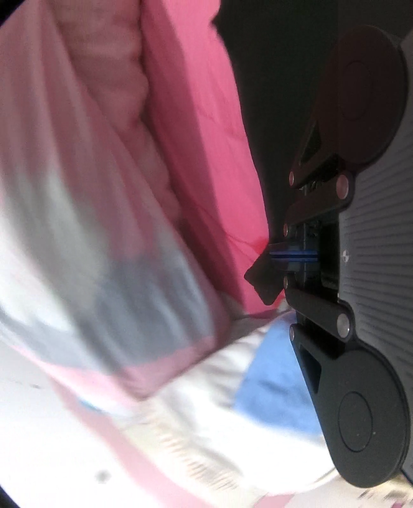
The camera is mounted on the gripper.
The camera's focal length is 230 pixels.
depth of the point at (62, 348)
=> About 0.173 m from the camera.
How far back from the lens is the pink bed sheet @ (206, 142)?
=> 0.239 m.
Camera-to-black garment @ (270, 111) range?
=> Somewhere near 0.173 m.
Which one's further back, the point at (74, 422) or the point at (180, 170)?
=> The point at (74, 422) is farther.
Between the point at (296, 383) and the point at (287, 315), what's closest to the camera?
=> It's the point at (296, 383).
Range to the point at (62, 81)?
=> Maybe 0.125 m.
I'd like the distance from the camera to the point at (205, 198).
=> Close to 0.290 m.
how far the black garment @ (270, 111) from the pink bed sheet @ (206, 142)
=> I get 0.087 m.
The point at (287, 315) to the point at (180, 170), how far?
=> I get 0.221 m.
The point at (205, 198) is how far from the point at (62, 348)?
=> Around 0.232 m.
